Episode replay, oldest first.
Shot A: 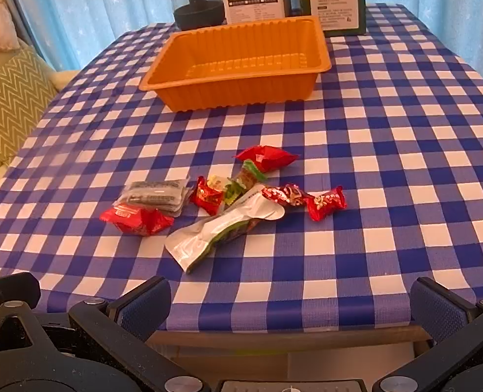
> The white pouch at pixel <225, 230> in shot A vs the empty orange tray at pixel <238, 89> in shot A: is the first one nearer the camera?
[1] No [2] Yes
2
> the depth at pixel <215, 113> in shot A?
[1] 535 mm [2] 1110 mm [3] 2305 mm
1
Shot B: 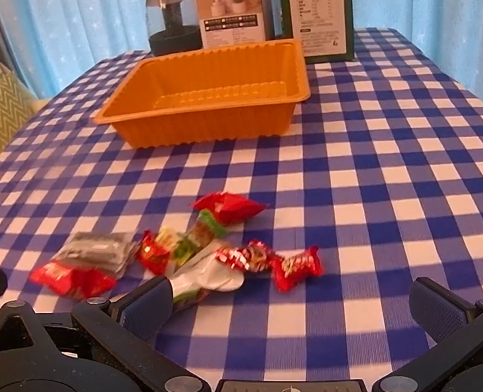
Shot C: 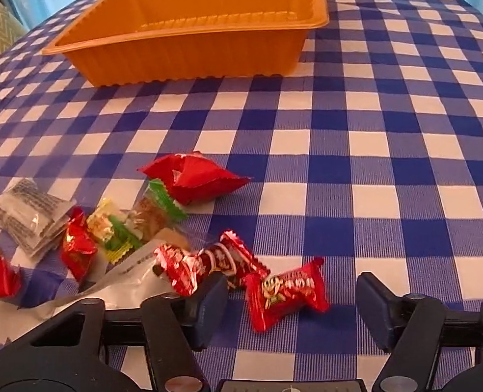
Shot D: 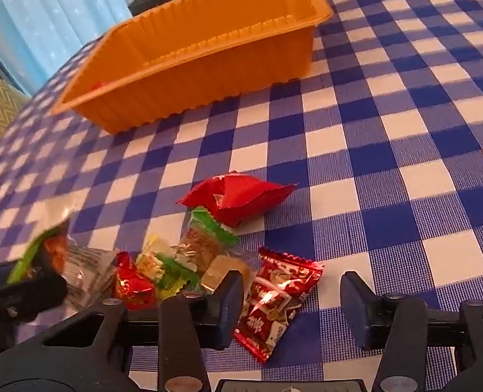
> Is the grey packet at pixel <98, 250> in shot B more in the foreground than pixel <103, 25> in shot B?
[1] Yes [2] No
1
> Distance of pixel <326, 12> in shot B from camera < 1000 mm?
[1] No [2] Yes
2
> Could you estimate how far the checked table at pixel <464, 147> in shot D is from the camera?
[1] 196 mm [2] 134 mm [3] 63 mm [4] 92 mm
1
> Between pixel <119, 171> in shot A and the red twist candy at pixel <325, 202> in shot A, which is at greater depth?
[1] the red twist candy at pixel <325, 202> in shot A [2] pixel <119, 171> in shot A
2
